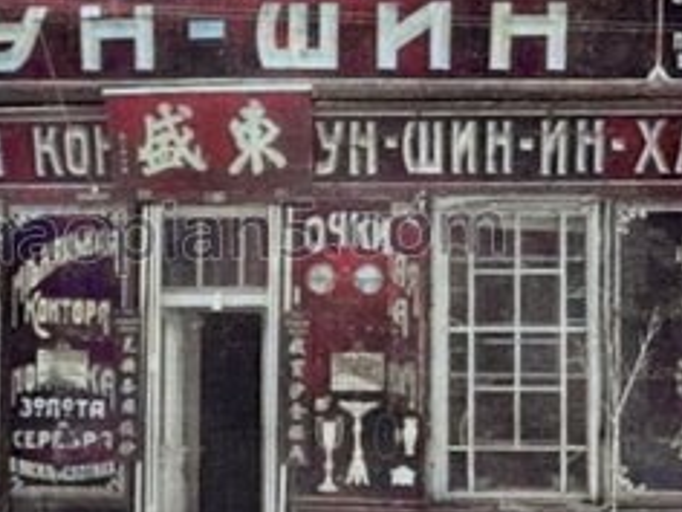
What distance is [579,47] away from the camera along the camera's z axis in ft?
58.1

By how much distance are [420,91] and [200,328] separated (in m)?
3.24

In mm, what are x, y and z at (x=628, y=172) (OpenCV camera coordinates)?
(2678, -786, 17646)

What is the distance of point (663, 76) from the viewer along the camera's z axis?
692 inches

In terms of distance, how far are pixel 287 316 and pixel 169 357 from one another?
1.25 meters

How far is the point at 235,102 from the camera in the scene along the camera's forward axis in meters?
17.5

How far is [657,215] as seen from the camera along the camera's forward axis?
1764 cm

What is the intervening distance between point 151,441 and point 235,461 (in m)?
1.28

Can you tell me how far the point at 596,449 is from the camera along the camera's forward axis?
17502 millimetres

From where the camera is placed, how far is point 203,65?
17780 millimetres

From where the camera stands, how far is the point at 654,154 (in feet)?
57.8

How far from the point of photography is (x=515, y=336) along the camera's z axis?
1777 cm

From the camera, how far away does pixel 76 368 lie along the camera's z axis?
17647 mm

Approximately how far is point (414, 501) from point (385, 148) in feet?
10.9

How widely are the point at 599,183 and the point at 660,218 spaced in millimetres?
643

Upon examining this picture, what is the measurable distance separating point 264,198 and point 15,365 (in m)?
2.90

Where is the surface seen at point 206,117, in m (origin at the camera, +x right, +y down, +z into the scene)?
(-1.27, -1.32, 17.52)

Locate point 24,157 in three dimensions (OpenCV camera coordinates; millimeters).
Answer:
(-3071, -956, 17793)
